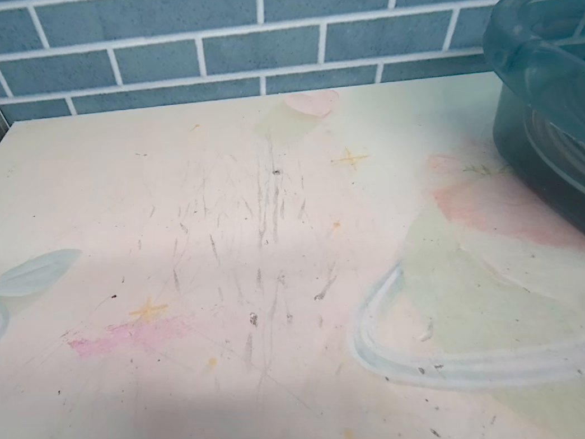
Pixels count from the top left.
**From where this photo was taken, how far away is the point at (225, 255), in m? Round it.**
Approx. 0.24 m

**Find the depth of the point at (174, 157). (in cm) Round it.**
Approx. 33 cm

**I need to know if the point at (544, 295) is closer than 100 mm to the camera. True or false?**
False

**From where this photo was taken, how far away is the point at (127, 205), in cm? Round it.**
Approx. 28 cm

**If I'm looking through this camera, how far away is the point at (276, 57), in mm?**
Approx. 415 mm

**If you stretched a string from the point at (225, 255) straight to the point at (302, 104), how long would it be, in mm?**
Approx. 196 mm

